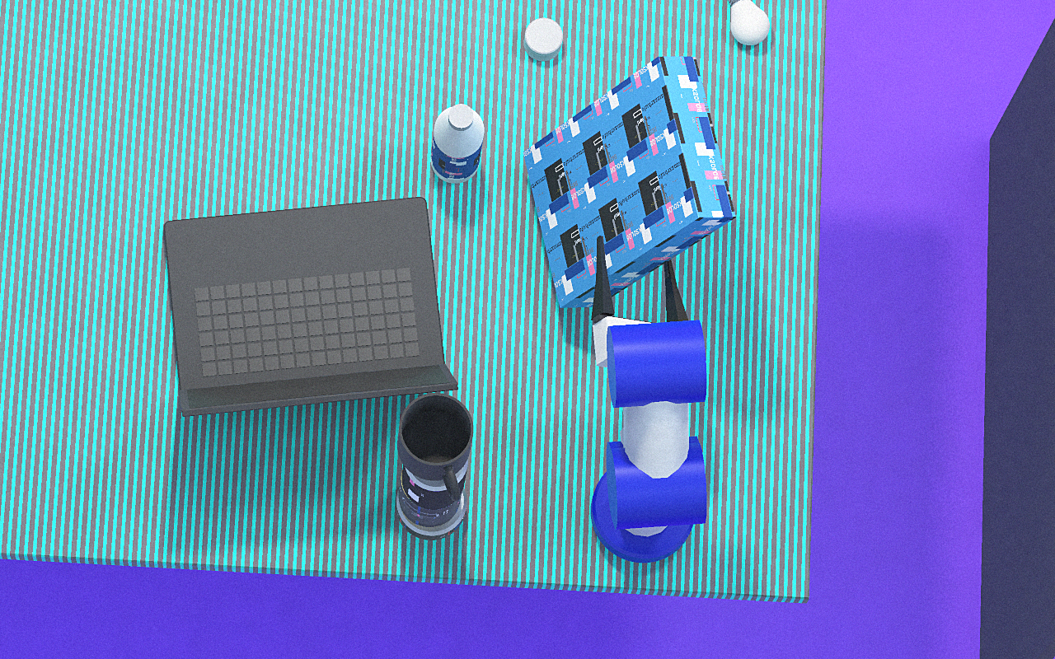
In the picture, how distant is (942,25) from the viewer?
6288 millimetres

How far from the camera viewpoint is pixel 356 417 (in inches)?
210.68

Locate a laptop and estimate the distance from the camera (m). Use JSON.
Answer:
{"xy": [305, 306], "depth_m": 5.370}

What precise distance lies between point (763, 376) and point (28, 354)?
89.4cm

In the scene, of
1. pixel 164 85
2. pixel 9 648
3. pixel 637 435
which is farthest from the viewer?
pixel 9 648

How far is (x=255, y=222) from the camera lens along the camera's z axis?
5.393 metres

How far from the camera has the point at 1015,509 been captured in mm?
5822

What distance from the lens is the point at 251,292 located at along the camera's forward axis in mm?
5370

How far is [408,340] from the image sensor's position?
5366mm

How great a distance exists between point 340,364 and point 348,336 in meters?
0.036

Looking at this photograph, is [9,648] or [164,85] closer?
[164,85]

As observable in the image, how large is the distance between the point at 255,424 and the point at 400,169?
368 mm

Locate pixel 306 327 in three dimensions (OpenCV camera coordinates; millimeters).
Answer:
(-269, -2, 5363)

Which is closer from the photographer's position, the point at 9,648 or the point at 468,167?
the point at 468,167

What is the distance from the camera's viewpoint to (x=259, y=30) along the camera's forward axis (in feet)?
17.941

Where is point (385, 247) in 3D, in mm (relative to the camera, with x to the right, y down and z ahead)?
(-174, -100, 5395)

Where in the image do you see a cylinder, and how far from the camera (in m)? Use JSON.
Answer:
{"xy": [543, 39], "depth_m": 5.452}

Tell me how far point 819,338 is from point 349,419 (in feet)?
3.371

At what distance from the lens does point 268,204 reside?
541.3 centimetres
